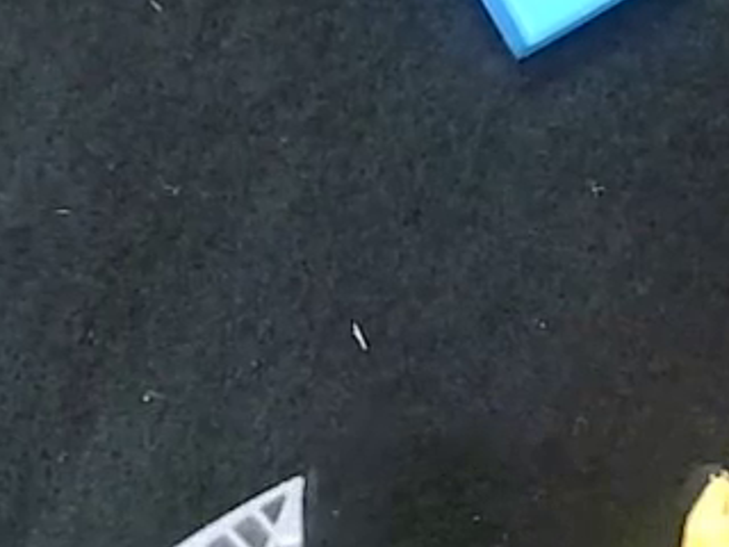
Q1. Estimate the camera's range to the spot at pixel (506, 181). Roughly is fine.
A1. 157 mm

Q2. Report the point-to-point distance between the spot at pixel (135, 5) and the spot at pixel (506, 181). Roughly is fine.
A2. 60 mm

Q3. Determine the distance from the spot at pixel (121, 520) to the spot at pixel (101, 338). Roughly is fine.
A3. 26 mm

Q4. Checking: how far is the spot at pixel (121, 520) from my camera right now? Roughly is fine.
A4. 146 mm

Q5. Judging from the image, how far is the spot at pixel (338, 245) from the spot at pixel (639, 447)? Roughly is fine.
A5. 55 mm

